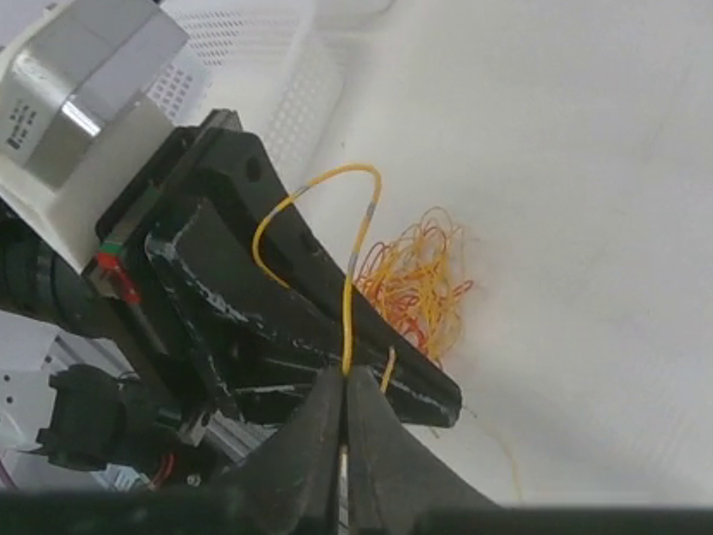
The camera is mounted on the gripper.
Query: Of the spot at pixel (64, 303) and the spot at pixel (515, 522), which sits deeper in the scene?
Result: The spot at pixel (64, 303).
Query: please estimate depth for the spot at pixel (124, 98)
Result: 15.6 centimetres.
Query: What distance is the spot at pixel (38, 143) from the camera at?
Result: 16.0 centimetres.
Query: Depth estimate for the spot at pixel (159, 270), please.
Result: 19.4 centimetres.
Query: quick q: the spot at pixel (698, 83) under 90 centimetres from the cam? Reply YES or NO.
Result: YES.
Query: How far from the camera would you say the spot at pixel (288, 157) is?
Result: 65.8 centimetres.
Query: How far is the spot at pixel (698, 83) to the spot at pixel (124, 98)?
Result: 44.0 centimetres.
